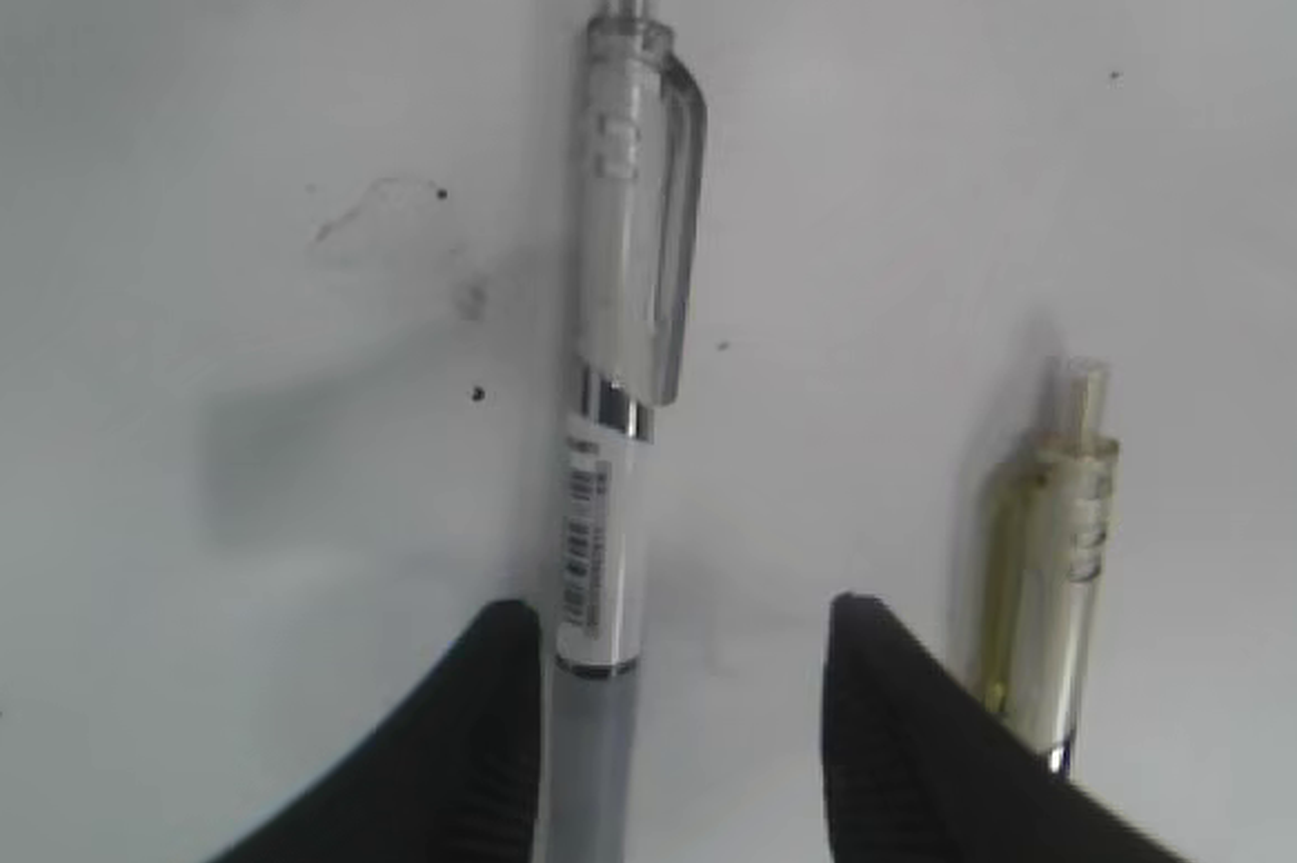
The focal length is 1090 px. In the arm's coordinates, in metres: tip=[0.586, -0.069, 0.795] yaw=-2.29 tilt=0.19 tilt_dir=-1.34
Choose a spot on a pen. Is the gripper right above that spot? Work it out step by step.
Pen: at (644, 121)
Where the gripper would land: (655, 572)
Error right in the picture: about -0.001 m
Error up in the picture: about 0.060 m
Picture right, in the arm's axes = (cos(yaw), sin(yaw)) = (cos(-2.29), sin(-2.29)) = (-0.659, -0.752)
Picture up, in the arm's axes = (-sin(yaw), cos(yaw)) = (0.752, -0.659)
Move = error right * picture right + error up * picture up = -0.001 * (-0.659, -0.752) + 0.060 * (0.752, -0.659) = (0.046, -0.039) m
Target = tip + move = (0.586, -0.069) + (0.046, -0.039) = (0.632, -0.108) m
Distance to move = sqrt(0.046^2 + (-0.039)^2) = 0.060 m
Lined up (within 0.02 m)? 0.060 >= 0.02, so no
